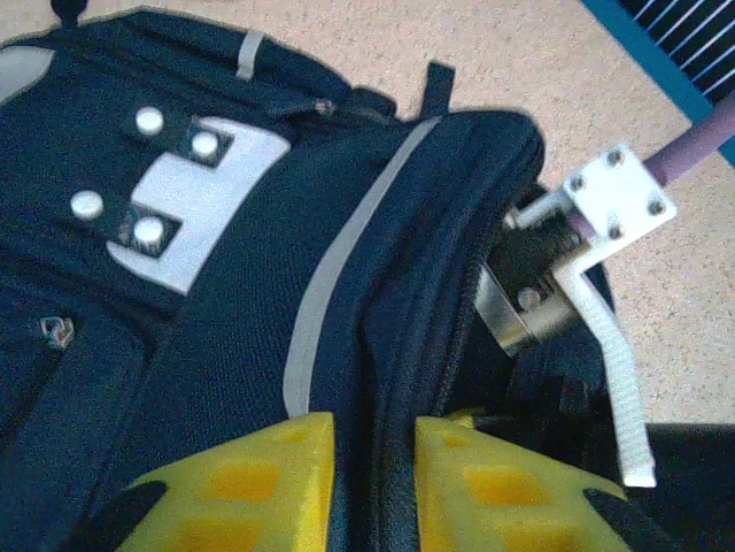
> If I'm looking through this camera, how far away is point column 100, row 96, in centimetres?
Roughly 25.0 centimetres.
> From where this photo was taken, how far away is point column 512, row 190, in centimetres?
Point column 512, row 190 sits about 11.3 centimetres away.
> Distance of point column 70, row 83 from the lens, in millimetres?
About 251 millimetres.
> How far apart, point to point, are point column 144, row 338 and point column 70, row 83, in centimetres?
~16.1 centimetres
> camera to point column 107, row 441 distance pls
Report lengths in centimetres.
Roughly 18.1 centimetres from the viewpoint.
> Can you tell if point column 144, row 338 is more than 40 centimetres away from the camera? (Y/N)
N
